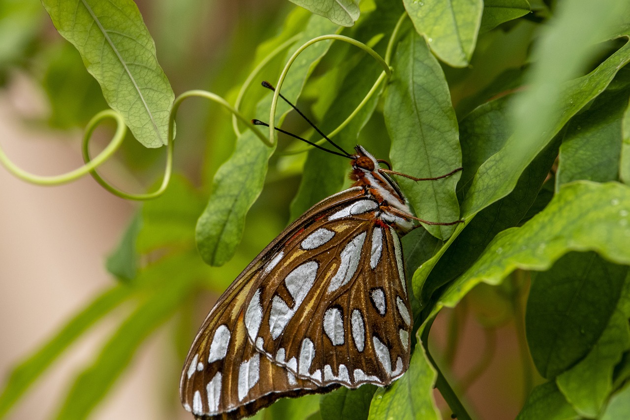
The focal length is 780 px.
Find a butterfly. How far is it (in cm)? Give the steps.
Position in the image: (313, 304)
Opposite edges: (212, 417), (454, 170)
Size in the image = sqrt((454 - 212)**2 + (417 - 170)**2) = 346 px
Physical size ~ 4.6 cm
Depth = focal length * physical size / size in the image = 780 * 4.6 / 346 = 10.4 cm
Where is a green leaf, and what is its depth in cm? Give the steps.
Position in the image: (251, 164)
Opposite edges: (204, 258), (323, 18)
Size in the image = sqrt((323 - 204)**2 + (258 - 18)**2) = 268 px
Physical size ~ 3.5 cm
Depth = focal length * physical size / size in the image = 780 * 3.5 / 268 = 10.2 cm
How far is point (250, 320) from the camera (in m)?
0.102
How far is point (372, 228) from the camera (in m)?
0.105
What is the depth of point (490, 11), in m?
0.091
